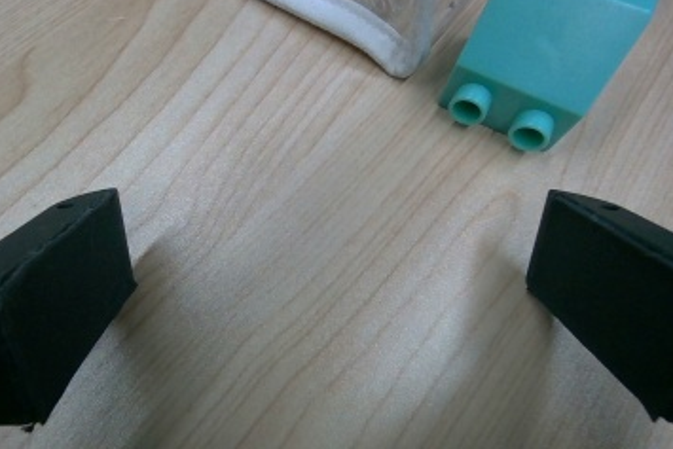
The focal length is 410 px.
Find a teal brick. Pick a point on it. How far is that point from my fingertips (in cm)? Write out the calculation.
Where the fingertips would meet: pixel (321, 204), depth ≈ 10.8 cm
Teal brick: pixel (556, 59), depth ≈ 9.2 cm
Ahead = object depth - fingertip depth = 9.2 - 10.8 = -1.6 cm
Right of the fingertips ≈ 5.2 cm
Down from the fingertips ≈ -3.2 cm
Distance = √(ahead² + right² + down²) = √((-1.6)² + 5.2² + (-3.2)²) = 6.3 cm
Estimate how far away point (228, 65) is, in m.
0.12
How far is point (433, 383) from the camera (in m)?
0.09
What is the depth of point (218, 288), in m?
0.09
